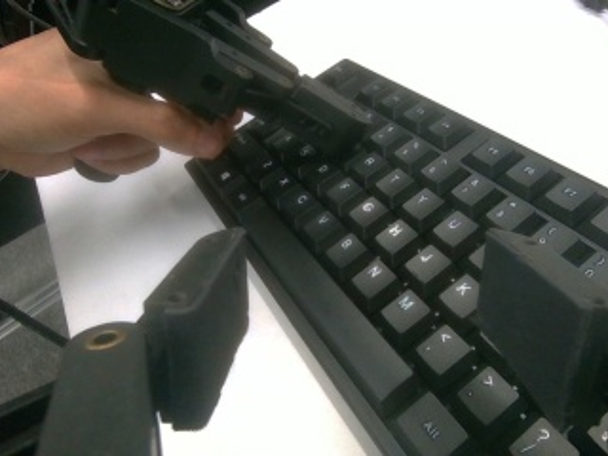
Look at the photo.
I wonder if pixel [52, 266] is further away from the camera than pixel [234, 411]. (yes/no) yes
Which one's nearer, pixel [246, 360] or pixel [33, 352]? pixel [246, 360]
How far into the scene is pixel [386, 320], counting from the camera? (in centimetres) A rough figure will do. 15 cm
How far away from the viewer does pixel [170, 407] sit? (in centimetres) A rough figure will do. 7 cm
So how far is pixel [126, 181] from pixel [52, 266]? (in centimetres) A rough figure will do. 124 cm
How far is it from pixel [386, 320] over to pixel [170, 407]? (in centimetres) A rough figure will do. 9 cm
